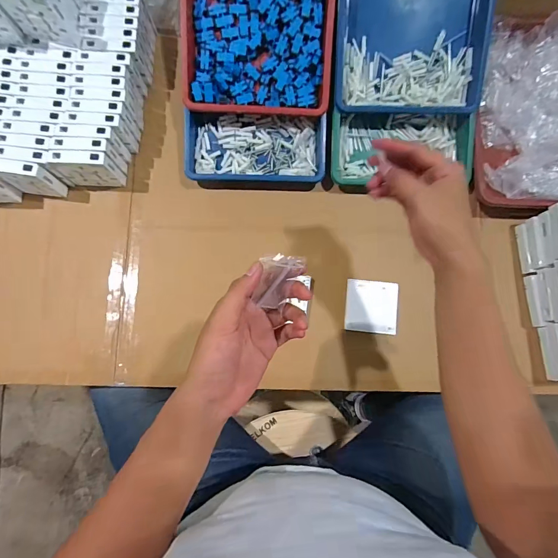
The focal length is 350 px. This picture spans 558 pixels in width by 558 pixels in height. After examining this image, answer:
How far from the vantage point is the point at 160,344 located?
574 millimetres

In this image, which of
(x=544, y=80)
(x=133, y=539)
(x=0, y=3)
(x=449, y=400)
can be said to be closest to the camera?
(x=133, y=539)

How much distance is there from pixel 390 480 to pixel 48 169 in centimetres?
70.4

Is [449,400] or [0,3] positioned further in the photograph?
[0,3]

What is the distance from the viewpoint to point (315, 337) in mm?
587

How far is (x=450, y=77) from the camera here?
574 millimetres

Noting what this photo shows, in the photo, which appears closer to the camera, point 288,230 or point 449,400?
point 449,400

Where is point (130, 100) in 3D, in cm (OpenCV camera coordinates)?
(-24.4, -29.2, 57.3)

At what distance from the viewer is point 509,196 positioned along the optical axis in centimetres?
61.1

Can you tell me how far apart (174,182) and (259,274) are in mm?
383

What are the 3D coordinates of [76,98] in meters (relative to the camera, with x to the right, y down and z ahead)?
(-0.318, -0.284, 0.550)

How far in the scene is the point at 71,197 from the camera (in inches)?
24.19

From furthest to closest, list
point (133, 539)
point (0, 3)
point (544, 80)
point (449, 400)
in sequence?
point (544, 80) > point (0, 3) > point (449, 400) > point (133, 539)

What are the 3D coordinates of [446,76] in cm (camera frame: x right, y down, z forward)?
(27.6, -33.2, 57.4)

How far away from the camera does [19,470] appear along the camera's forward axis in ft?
3.944

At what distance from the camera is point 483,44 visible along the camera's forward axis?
545 millimetres

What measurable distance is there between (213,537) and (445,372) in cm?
29.0

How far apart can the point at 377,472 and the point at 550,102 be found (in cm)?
67.5

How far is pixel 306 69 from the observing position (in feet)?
1.851

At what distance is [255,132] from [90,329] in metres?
0.436

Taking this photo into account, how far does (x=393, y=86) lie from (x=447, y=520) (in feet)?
2.194

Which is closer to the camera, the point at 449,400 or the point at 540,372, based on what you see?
the point at 449,400

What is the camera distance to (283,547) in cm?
26.6
